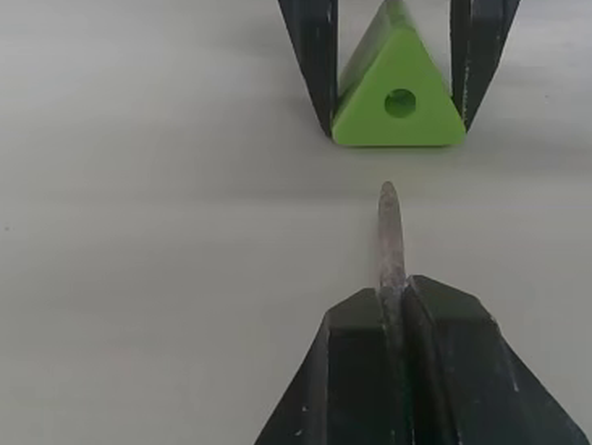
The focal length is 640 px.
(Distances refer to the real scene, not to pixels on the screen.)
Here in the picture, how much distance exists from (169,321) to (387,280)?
41 millimetres

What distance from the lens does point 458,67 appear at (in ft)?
0.488

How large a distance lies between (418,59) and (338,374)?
95mm

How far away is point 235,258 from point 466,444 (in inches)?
3.01

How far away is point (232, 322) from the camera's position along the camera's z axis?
0.117 meters

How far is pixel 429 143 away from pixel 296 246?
0.046 metres

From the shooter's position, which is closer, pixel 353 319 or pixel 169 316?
pixel 353 319

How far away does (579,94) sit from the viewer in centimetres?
16.9

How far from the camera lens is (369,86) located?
147 millimetres

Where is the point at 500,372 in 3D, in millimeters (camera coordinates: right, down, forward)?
(22, 16, 67)

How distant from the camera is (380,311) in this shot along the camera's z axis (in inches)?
3.17

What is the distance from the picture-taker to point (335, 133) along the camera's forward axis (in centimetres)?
15.4

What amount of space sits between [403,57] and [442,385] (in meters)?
0.095

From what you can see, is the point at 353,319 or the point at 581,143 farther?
the point at 581,143

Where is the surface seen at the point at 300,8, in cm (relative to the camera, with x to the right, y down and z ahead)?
(0.1, -4.8, 14.5)

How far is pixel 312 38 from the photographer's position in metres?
0.147

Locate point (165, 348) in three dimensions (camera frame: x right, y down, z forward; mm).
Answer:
(-23, 23, 115)

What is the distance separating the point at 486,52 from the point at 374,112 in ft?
0.093

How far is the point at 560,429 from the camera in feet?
0.205

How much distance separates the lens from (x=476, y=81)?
0.146 meters

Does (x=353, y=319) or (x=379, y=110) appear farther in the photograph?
(x=379, y=110)
